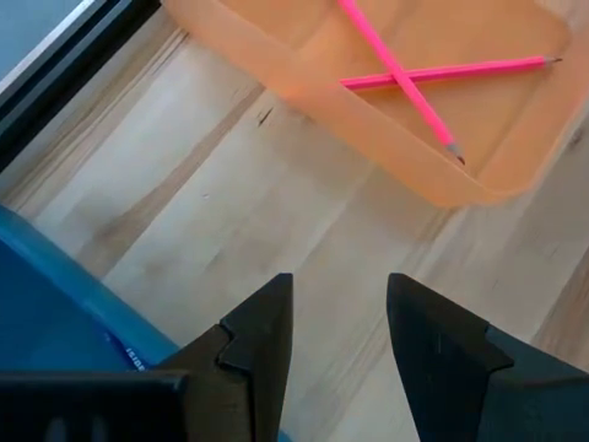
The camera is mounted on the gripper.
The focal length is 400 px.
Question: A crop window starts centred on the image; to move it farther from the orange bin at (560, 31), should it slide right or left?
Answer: left

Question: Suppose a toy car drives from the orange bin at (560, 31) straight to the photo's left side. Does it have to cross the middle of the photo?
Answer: yes

